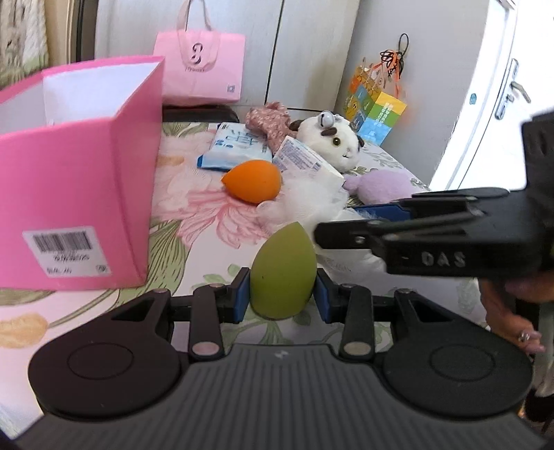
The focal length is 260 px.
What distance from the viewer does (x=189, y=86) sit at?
28.96 inches

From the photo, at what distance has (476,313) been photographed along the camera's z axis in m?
0.17

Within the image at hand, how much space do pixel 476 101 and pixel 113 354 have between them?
83.3 centimetres

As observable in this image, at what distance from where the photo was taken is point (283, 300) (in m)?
0.13

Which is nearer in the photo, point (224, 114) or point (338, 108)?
point (224, 114)

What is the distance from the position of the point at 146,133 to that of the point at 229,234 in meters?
0.10

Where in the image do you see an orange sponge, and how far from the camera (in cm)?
(253, 185), 22.3 cm

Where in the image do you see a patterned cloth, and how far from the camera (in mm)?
[270, 119], 295 mm

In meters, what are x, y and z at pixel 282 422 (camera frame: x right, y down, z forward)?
(0.001, 0.041, 0.038)

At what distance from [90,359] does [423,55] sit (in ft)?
3.09

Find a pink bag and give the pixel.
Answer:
(199,69)

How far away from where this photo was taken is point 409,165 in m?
0.75

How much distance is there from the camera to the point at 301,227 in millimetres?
131

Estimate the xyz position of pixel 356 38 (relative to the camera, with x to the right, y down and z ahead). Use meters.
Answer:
(0.347, -0.799, 0.944)

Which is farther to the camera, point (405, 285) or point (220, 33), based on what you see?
point (220, 33)

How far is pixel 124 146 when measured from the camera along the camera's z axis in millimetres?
101

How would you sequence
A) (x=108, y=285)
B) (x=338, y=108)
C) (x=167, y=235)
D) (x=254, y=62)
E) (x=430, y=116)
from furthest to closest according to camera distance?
(x=338, y=108)
(x=254, y=62)
(x=430, y=116)
(x=167, y=235)
(x=108, y=285)

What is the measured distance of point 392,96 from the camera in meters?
0.74

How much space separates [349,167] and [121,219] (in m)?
0.25

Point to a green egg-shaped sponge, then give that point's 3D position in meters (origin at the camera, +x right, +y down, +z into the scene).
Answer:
[282,270], at (0.001, 0.028, 0.125)

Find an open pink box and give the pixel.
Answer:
(80, 194)

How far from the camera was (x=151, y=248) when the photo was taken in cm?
17.4
